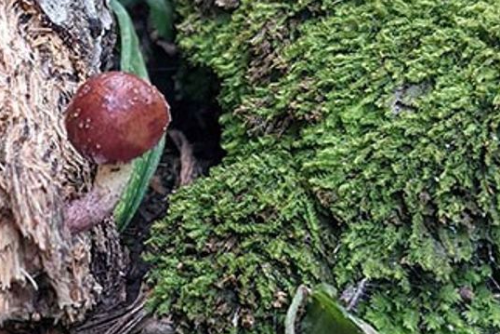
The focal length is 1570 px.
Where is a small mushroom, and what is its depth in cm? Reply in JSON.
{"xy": [111, 138], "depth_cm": 37.8}
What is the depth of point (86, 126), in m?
0.378
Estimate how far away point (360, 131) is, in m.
0.398
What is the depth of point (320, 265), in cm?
38.5
